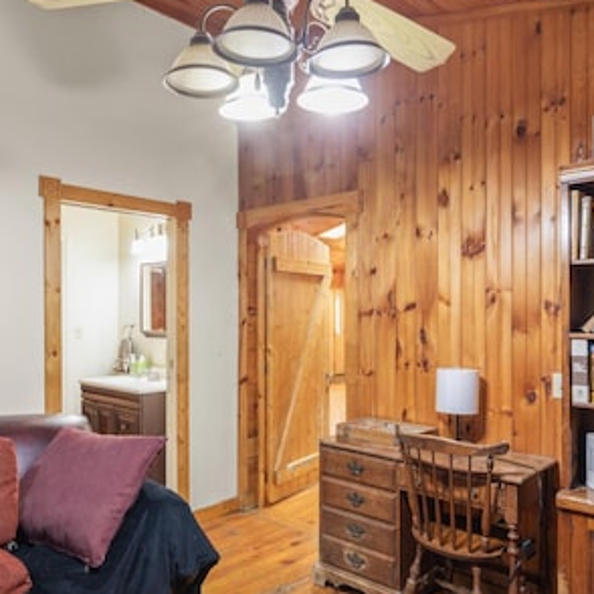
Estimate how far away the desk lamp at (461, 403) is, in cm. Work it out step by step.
Endpoints: (457, 367), (457, 439)
Physical size ≈ 34.3 cm
Apparent size = 439 - 367 = 72 px
Focal length ≈ 600 px
Distance = focal length × physical size / apparent size = 600 × 34.3 / 72 = 285.8 cm
